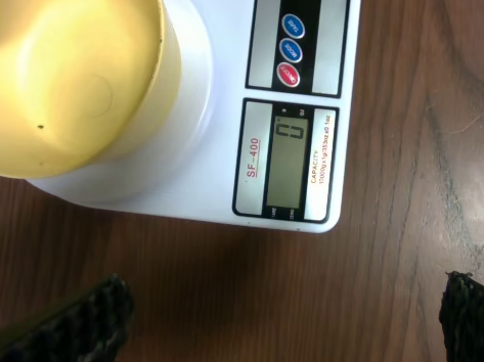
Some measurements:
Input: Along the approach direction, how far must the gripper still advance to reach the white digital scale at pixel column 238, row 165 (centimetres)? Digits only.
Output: 10.5
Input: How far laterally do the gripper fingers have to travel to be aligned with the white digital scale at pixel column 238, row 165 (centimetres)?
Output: left 2.9
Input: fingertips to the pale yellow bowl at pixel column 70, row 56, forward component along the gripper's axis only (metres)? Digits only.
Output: 0.124
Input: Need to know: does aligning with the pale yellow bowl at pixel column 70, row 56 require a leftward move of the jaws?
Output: Yes.
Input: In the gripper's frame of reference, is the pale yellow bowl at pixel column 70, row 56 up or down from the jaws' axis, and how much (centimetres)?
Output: up 5.3
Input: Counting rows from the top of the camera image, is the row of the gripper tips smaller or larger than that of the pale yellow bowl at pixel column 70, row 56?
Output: Larger.
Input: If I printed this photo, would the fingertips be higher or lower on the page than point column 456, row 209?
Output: Lower.
